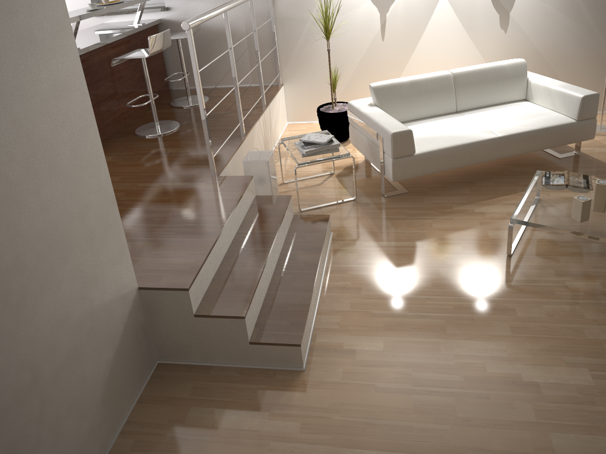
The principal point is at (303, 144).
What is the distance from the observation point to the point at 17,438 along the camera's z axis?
166cm

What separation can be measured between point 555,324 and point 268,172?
1.98 metres

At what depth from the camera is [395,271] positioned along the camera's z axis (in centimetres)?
311

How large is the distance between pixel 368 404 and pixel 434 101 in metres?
2.71

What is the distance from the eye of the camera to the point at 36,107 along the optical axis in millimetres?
1788

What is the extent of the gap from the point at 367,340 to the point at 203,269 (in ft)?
2.94

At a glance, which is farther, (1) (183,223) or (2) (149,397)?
(1) (183,223)

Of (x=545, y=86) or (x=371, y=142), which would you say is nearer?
(x=371, y=142)

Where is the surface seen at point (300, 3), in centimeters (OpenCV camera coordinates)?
(-3, -143, 527)

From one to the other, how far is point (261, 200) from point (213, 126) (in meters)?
1.27

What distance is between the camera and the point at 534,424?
2086mm

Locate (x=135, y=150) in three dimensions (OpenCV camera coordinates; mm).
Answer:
(-1343, 50, 4147)

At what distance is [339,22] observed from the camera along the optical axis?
5281 millimetres

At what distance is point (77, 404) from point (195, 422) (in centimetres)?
53

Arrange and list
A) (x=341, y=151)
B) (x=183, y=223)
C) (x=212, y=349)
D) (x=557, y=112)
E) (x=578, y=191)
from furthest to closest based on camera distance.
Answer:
(x=557, y=112)
(x=341, y=151)
(x=578, y=191)
(x=183, y=223)
(x=212, y=349)

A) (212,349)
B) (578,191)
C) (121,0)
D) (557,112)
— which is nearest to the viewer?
(212,349)

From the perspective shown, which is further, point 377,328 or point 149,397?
point 377,328

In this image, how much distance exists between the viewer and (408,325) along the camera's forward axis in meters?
2.67

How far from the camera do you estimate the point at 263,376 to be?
245 centimetres

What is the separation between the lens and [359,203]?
12.9 feet

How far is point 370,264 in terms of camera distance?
126 inches

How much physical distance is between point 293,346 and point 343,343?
305mm

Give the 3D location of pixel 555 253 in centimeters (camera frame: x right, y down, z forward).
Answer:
(152, 66, 312)
